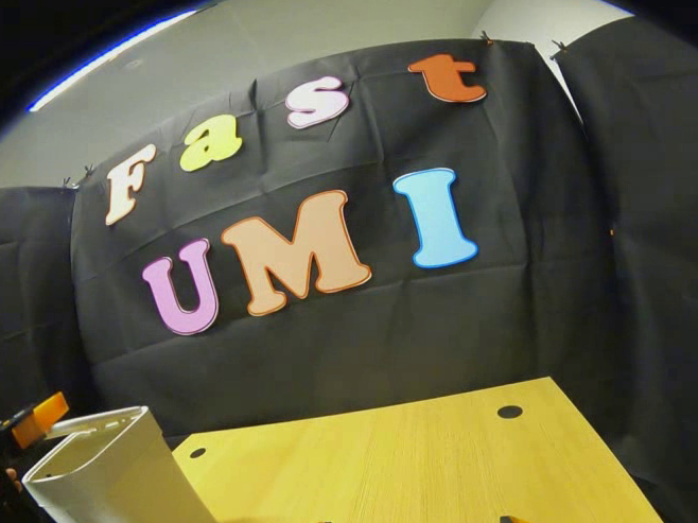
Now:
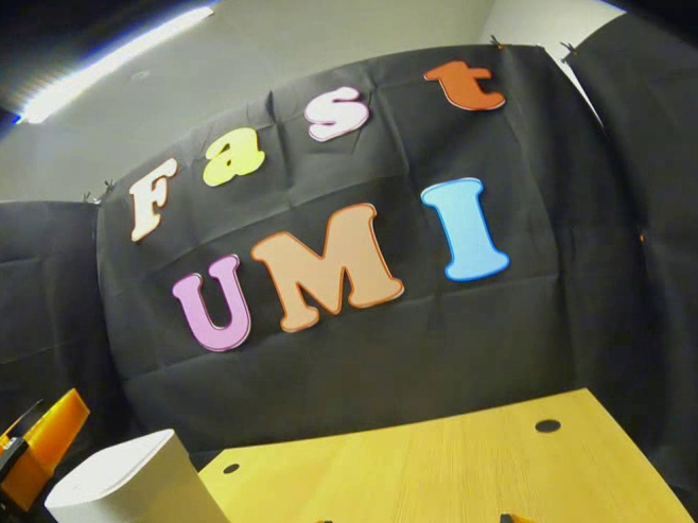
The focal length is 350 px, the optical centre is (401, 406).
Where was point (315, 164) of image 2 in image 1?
[291, 151]
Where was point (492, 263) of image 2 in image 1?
[460, 251]
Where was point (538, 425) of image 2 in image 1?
[500, 411]
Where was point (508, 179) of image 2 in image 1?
[482, 170]
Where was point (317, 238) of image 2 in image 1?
[288, 223]
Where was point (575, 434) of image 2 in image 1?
[538, 422]
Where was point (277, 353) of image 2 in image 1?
[243, 337]
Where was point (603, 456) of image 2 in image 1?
[564, 444]
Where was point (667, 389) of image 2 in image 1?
[633, 381]
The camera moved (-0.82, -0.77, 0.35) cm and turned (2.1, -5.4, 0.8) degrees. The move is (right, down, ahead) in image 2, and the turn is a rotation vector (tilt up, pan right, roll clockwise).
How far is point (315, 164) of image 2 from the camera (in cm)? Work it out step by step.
In image 1: (291, 151)
Lens distortion: too large to triangulate
Depth by eye ≈ 71.0 cm
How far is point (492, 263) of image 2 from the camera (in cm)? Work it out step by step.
In image 1: (460, 251)
Lens distortion: too large to triangulate
Depth by eye ≈ 72.9 cm
